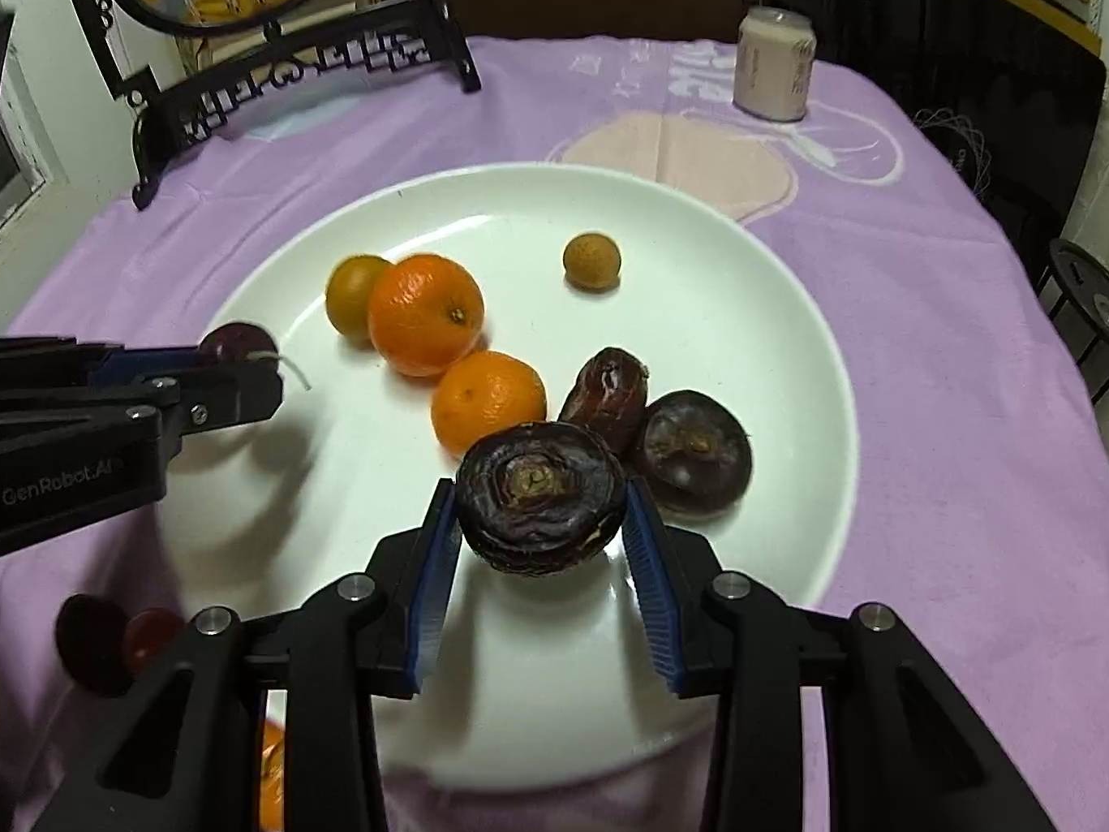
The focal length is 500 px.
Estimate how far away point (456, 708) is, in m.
0.116
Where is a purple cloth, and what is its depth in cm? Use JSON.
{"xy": [947, 431], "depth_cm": 15.8}
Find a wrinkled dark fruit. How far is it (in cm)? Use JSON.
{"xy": [541, 489], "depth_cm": 11.0}
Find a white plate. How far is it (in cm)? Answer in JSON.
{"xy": [545, 687], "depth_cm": 12.1}
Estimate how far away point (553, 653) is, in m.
0.129
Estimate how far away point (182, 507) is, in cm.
14.1
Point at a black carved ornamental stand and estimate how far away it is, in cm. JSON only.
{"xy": [401, 32], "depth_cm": 41.2}
